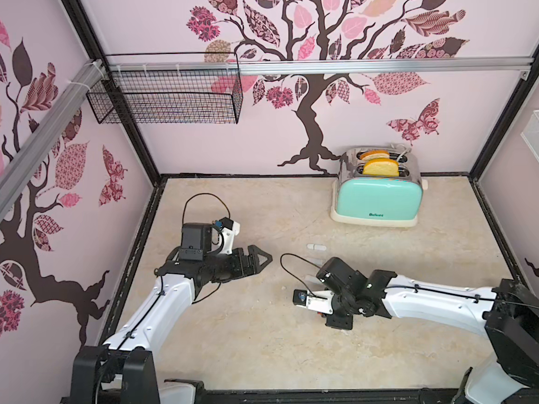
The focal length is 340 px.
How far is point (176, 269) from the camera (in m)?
0.62
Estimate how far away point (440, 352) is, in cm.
84.4
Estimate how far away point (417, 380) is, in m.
0.81
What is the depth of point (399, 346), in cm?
85.4
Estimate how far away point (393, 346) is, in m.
0.85
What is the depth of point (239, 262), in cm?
75.3
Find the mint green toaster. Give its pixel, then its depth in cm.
(374, 188), 98.3 cm
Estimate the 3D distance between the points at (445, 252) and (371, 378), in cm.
44.6
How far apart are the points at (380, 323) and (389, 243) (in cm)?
26.4
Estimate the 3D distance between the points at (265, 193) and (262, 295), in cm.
38.0
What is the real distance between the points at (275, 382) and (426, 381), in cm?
36.0
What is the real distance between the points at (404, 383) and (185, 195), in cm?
88.7
